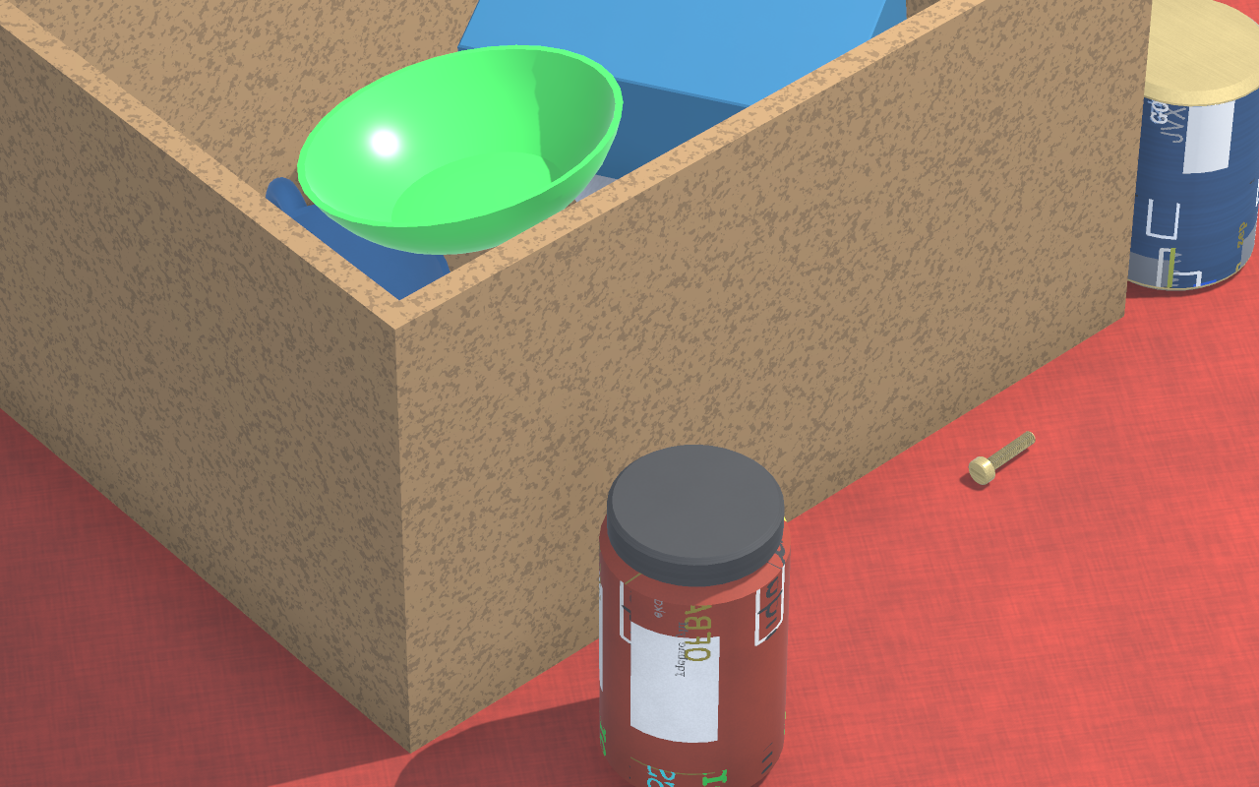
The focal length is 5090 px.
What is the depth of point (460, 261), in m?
2.221
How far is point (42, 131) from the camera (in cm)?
200.4
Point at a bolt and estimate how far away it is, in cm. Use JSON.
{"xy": [989, 465], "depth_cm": 211.2}
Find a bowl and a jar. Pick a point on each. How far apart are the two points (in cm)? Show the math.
Bowl: pixel (462, 148), depth ~ 204.8 cm
Jar: pixel (693, 620), depth ~ 190.9 cm
Offset in the image plane ~ 20.5 cm
Depth offset = 204.8 - 190.9 = 13.9 cm
Straight-line distance = sqrt(offset in the image plane**2 + depth offset**2) = sqrt(20.5**2 + 13.9**2) = 24.8 cm
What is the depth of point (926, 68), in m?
2.001
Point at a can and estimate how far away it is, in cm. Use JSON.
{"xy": [1197, 148], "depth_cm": 215.5}
